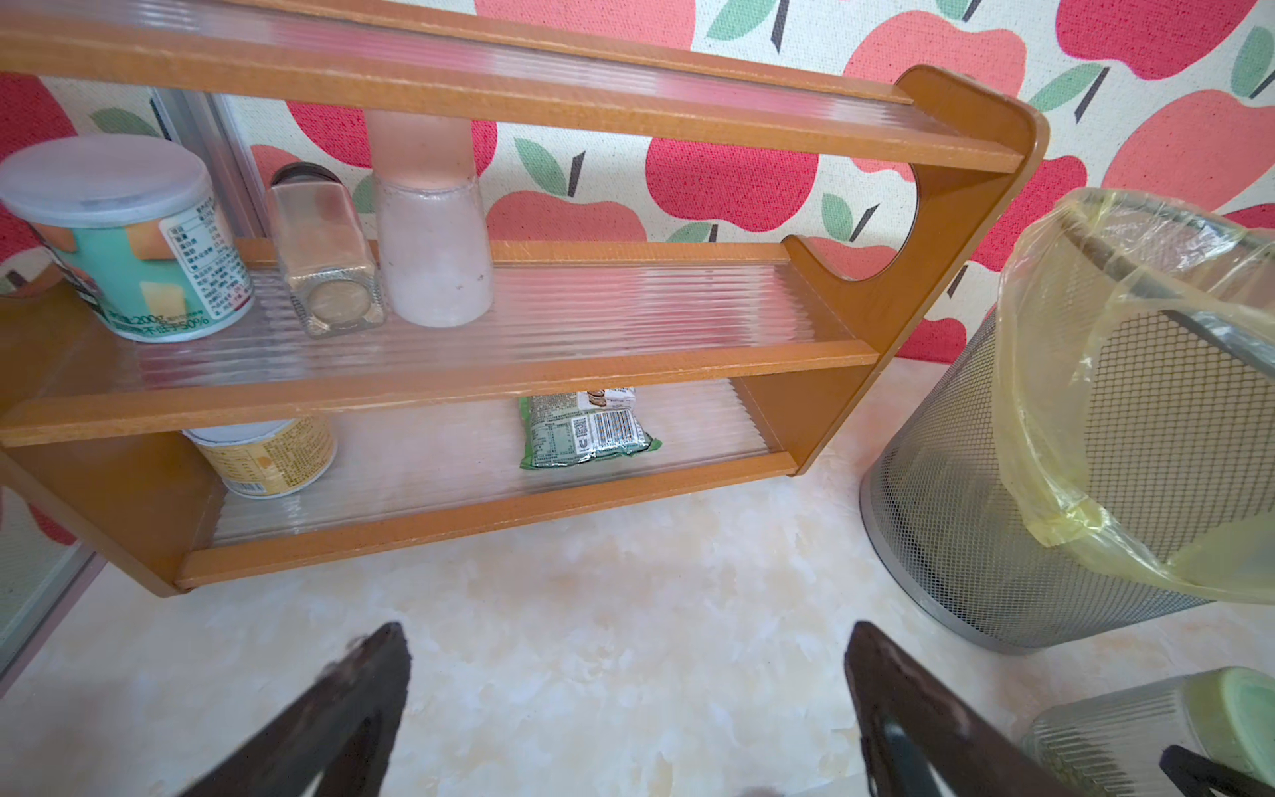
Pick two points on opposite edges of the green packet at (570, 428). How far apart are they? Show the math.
Actual size ~ 9.8 cm
Opposite edges: (525, 433), (638, 422)
Apparent size = sqrt((638 - 525)**2 + (433 - 422)**2) = 114 px
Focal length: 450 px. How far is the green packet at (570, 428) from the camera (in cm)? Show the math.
Distance from the camera = focal length * actual size / apparent size = 450 * 9.8 / 114 = 38.7 cm
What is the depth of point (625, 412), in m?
0.393
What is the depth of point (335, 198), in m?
0.260
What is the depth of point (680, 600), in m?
0.344
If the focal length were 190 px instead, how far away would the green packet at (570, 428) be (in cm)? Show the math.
Distance from the camera = focal length * actual size / apparent size = 190 * 9.8 / 114 = 16.3 cm
